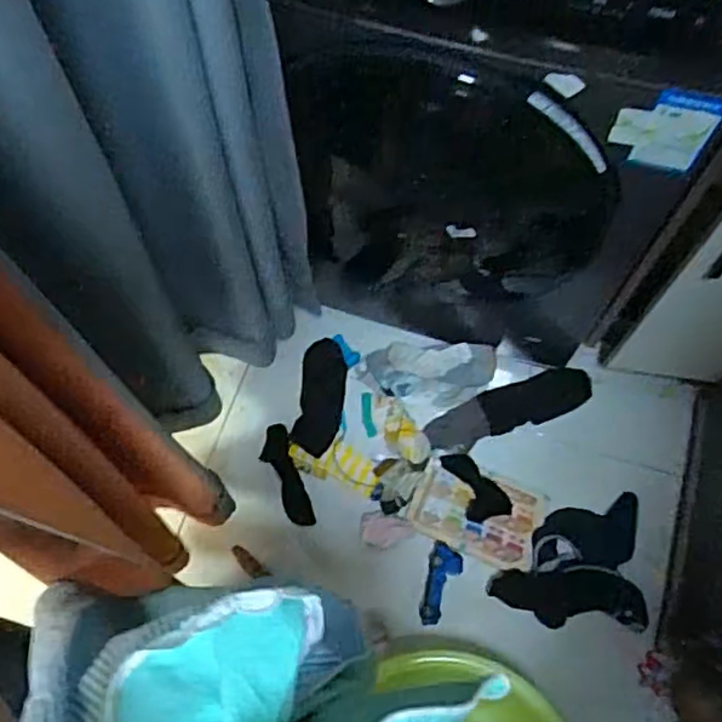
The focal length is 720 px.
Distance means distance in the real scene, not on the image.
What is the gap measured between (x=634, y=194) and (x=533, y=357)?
364 mm

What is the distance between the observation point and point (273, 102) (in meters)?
0.865

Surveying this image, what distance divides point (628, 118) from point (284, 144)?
0.414 meters

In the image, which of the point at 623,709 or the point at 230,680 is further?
the point at 623,709

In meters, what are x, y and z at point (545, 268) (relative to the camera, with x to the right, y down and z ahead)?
(0.308, -0.155, 1.205)

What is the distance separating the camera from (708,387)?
1.273 metres

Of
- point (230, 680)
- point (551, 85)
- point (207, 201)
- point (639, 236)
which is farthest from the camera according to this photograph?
point (639, 236)

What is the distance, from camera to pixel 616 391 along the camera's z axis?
4.309 ft

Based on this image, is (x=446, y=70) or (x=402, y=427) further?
(x=402, y=427)

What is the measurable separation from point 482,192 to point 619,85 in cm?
43.2

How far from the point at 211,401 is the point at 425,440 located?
0.378 m

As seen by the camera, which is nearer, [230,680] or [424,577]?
[230,680]

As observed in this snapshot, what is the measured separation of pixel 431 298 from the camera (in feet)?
4.259

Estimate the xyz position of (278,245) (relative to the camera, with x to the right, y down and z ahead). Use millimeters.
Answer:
(-129, -180, 1122)

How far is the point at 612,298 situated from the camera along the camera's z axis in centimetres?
120.5

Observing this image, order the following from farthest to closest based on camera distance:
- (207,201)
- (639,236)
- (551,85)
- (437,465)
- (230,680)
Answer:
(437,465) > (639,236) > (207,201) > (551,85) > (230,680)

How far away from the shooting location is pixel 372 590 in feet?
3.906

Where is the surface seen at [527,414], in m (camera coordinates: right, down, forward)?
(0.311, 0.101, 1.347)

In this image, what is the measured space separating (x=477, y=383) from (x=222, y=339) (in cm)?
46.7

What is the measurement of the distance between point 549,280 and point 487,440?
0.299 m

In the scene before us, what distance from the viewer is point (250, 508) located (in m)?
1.243

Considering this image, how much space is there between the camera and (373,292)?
1314 millimetres

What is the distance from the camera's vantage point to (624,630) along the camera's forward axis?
3.857 ft
